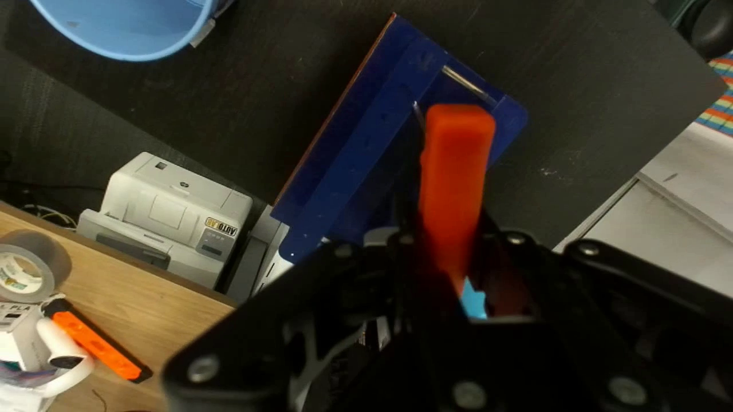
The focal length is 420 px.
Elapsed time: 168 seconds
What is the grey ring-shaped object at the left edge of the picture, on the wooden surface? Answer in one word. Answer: Tape
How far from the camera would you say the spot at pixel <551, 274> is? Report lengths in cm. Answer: It's about 10.3 cm away.
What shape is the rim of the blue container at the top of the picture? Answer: The rim is round.
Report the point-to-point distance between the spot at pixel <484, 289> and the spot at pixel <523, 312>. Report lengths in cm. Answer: About 3.9 cm apart.
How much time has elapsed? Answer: 168 seconds
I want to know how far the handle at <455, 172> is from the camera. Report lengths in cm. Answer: Somewhere near 13.3 cm.
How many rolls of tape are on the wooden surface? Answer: There is one roll of tape.
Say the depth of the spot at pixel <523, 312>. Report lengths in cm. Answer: 10.4 cm, roughly.
